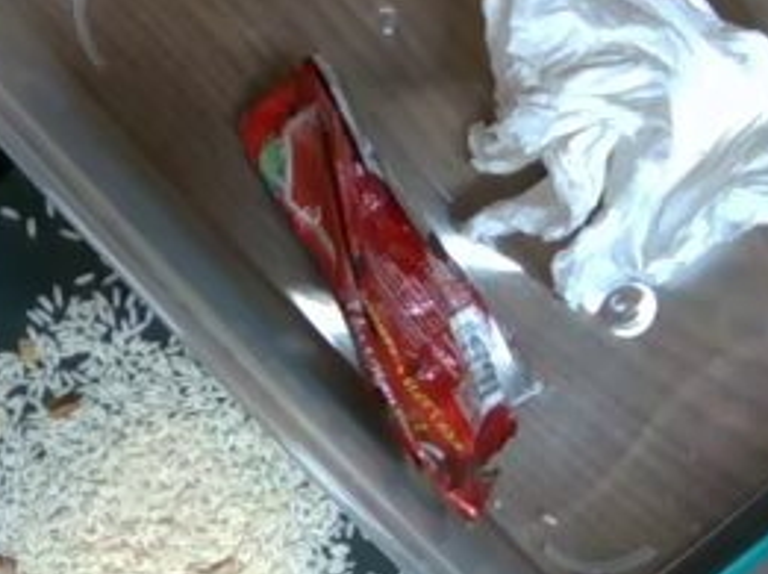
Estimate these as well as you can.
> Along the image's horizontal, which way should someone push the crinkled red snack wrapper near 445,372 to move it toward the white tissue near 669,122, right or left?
right
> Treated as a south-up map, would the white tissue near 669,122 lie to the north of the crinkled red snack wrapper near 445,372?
no
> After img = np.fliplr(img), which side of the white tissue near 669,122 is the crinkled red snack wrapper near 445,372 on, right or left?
right
